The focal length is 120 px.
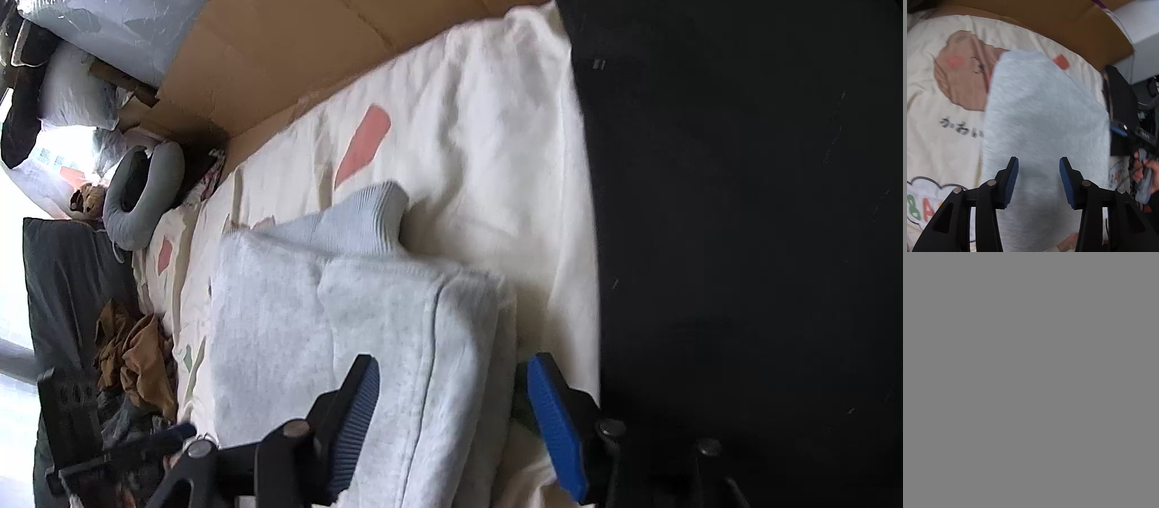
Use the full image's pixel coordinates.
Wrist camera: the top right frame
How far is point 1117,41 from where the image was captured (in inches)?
9.81

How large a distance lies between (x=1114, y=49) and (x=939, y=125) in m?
0.515

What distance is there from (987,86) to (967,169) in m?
0.124

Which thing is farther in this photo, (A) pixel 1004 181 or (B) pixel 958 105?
(B) pixel 958 105

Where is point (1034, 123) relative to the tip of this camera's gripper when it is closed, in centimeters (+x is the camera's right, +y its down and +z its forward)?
(-0.4, -4.3, 3.2)

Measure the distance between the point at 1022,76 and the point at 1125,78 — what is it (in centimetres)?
51.2

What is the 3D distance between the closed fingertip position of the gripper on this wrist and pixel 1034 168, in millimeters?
28

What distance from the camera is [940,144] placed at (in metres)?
0.124

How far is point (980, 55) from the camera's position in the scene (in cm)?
17.3

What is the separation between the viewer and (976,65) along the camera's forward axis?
0.544 ft

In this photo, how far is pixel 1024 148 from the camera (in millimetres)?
150

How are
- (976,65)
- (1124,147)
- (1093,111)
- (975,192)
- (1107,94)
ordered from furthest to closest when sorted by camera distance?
(1107,94)
(1124,147)
(1093,111)
(976,65)
(975,192)

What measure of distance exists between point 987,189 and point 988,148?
0.077 meters

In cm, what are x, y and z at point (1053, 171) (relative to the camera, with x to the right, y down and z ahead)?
(3.0, 6.6, 16.3)

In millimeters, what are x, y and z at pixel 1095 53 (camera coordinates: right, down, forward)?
(220, -267, 331)

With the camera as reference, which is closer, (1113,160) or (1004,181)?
(1004,181)

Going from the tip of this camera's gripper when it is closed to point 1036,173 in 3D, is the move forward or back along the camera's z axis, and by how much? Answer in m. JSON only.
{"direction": "forward", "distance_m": 0.022}

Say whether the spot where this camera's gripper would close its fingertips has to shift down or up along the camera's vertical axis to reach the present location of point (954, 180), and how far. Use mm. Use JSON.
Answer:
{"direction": "down", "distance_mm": 31}

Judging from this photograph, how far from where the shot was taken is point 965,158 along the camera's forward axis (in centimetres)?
13.8

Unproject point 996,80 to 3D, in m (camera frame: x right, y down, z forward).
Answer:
(-0.051, -0.064, 0.155)

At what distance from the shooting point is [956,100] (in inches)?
5.67

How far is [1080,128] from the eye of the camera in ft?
0.671

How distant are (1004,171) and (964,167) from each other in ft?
0.274

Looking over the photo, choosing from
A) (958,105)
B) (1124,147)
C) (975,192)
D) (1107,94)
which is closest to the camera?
(975,192)

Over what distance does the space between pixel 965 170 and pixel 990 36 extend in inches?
10.20

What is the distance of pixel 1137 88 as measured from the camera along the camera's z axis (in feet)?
1.848

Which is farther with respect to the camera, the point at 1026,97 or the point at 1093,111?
the point at 1093,111
